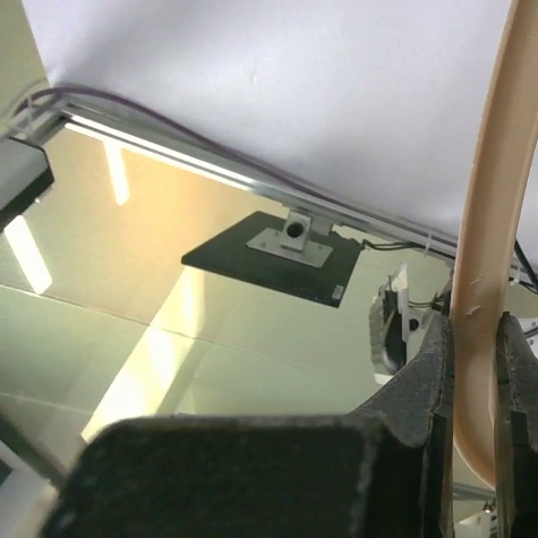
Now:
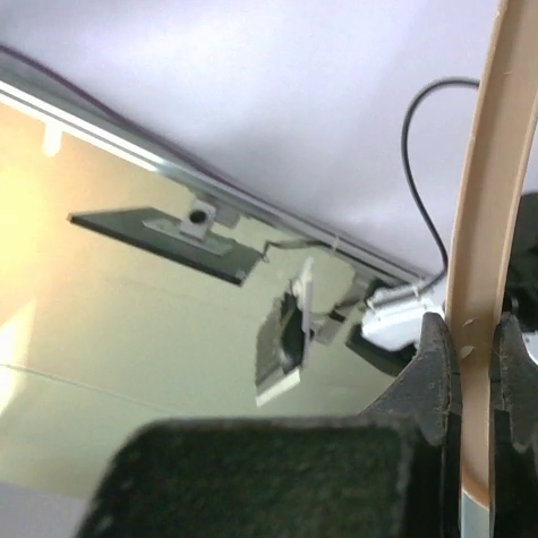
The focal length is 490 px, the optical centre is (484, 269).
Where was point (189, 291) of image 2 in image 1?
hidden
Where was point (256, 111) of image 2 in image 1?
[333, 124]
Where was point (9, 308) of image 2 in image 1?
[171, 289]
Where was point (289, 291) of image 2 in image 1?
[389, 288]
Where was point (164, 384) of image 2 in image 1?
[299, 346]
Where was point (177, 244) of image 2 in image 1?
[278, 261]
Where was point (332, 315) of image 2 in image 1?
[433, 307]
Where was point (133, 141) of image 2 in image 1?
[226, 166]
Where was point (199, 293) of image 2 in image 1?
hidden
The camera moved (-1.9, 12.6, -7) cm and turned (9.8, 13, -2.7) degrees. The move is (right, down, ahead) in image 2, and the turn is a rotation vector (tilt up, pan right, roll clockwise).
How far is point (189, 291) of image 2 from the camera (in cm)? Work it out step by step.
Match in image 1: hidden, so can't triangulate
Depth by eye: about 117.3 cm
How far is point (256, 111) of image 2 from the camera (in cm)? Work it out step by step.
Match in image 1: (333, 124)
Lens distortion: small
Corrected for the turn = (333, 124) rotated by (-9.8, -13, 2.7) degrees = (214, 192)
Shift in y = 192 - 111 = 81 px
Pixels from centre = 192 - 269 = -77 px
Depth = (focal length * move down - pixels from centre * move ahead) / shift = (490 * 12.6 - (-77) * (-7)) / 81 = (6174 - 539) / 81 = 5635 / 81 = 69.6 cm
